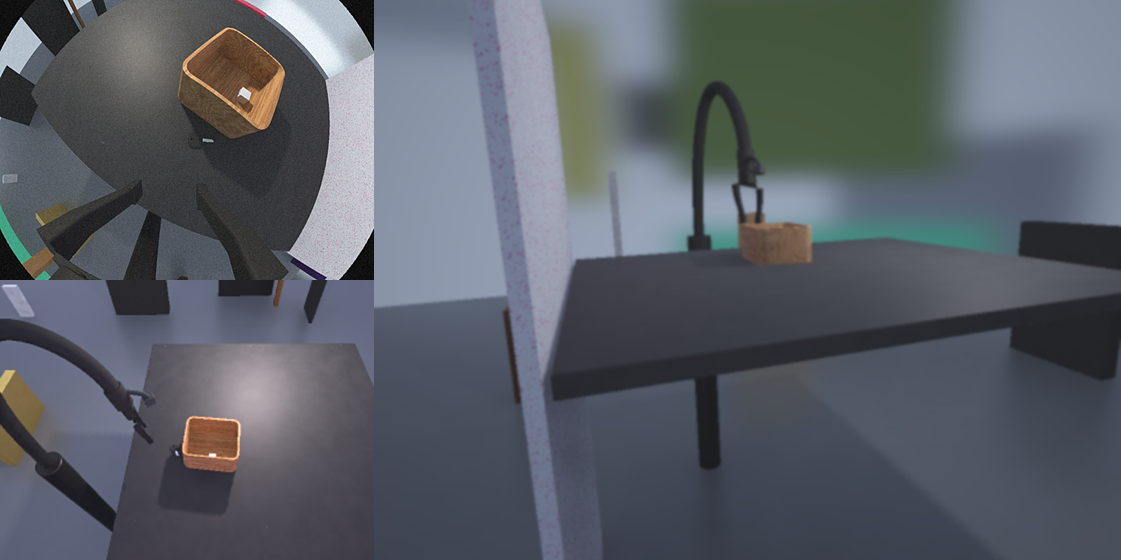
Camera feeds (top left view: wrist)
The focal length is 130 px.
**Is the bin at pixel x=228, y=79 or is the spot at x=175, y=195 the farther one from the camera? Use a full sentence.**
Checking the bin at pixel x=228, y=79 against the spot at x=175, y=195, the farther from the camera turns out to be the bin at pixel x=228, y=79.

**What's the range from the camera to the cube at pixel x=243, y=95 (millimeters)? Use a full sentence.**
Looking through the camera, the cube at pixel x=243, y=95 is about 224 millimeters away.

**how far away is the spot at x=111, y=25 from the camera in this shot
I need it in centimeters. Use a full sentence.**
The spot at x=111, y=25 has a depth from the camera of 23.7 centimeters.

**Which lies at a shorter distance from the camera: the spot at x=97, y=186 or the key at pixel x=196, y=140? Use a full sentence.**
Between the key at pixel x=196, y=140 and the spot at x=97, y=186, the nearer to the camera turns out to be the key at pixel x=196, y=140.

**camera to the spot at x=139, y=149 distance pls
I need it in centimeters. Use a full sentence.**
The z-distance from the camera to the spot at x=139, y=149 is 21.1 centimeters.

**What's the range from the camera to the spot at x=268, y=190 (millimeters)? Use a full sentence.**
Along the camera's viewing axis, the spot at x=268, y=190 is 234 millimeters out.

